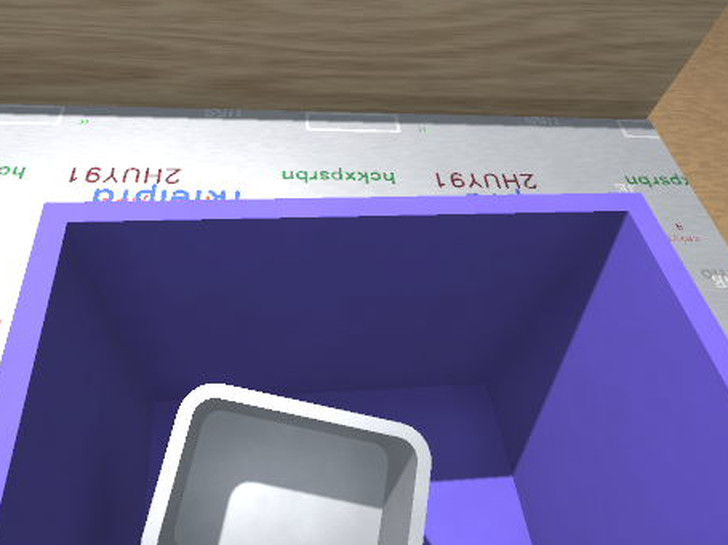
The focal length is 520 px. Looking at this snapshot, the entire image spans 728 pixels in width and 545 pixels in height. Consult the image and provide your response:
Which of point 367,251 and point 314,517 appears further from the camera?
point 314,517

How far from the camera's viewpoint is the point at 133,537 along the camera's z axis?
12.73 inches

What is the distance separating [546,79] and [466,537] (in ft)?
1.752

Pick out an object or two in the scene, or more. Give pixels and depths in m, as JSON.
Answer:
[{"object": "bin", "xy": [290, 509], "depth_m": 0.312}]

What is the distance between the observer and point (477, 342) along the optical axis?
38.9 cm

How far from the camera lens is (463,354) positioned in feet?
1.317

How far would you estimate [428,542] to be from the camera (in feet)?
1.231

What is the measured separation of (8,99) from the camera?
595mm

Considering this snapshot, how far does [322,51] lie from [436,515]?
48.9 cm

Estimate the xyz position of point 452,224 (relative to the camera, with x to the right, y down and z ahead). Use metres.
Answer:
(0.044, -0.024, 0.271)

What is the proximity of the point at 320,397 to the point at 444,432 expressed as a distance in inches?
4.02

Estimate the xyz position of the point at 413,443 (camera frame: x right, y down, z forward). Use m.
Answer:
(0.026, 0.091, 0.281)

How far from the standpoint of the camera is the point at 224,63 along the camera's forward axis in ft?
1.949

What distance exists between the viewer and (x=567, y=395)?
0.339 m

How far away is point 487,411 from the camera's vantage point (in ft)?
1.448

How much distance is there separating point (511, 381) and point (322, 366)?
0.145m
